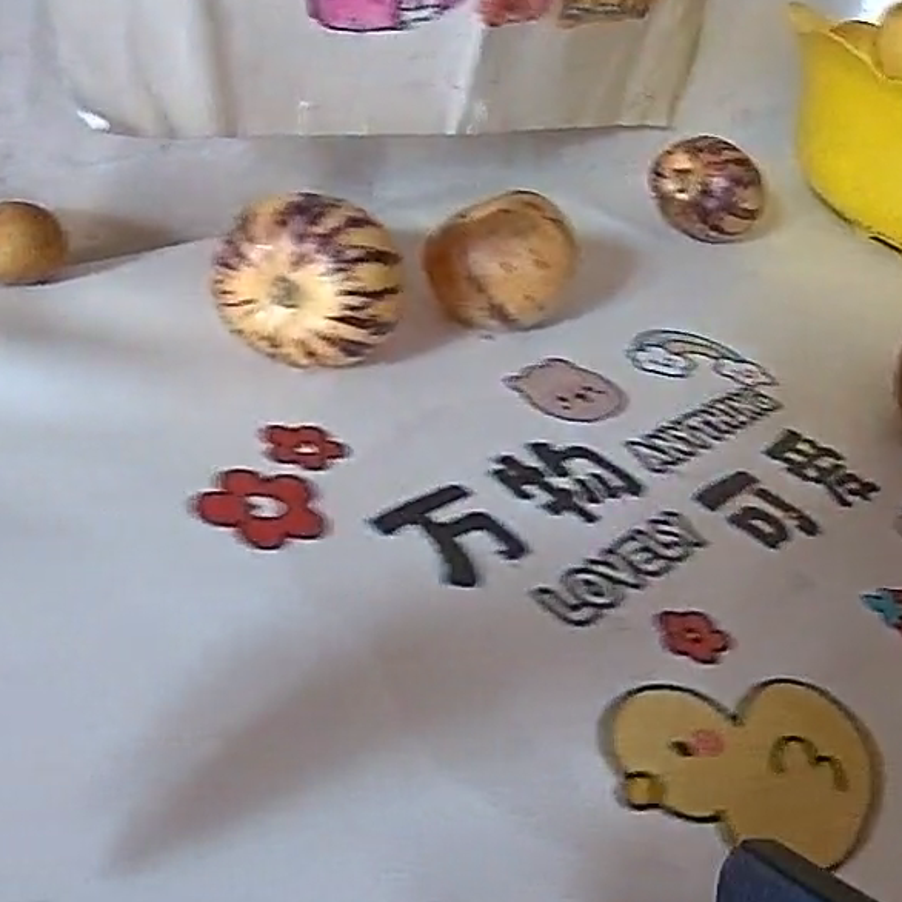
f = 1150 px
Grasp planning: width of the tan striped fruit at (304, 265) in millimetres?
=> 51 mm
